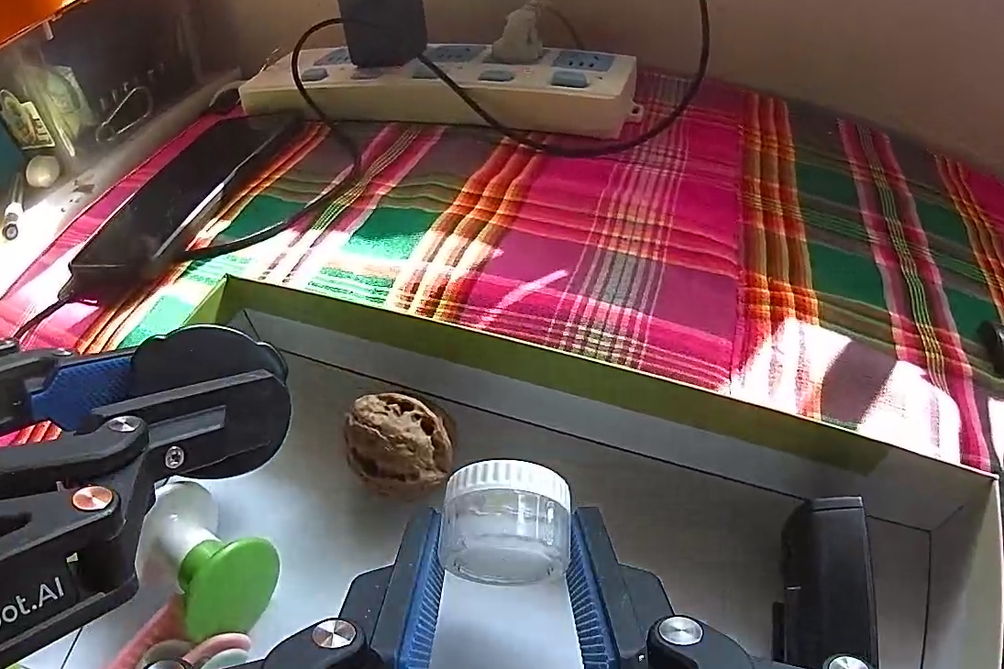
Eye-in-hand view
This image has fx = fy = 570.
> To shift the view from the walnut toward the power strip, should the camera pan right or left?
right
> Supposing the image were spun a quarter turn twice, would the walnut lie to the left or right of the power strip?
right
> Moving straight from the camera at a steady speed, which of the power strip or the walnut would be reached sooner?
the walnut
> If a background remover erased everything farther away than the nearer of the walnut and the power strip, would the walnut survive?
yes
> Measuring in pixels up from the bottom edge of the photo, is the power strip at a lesser height than the walnut?
no
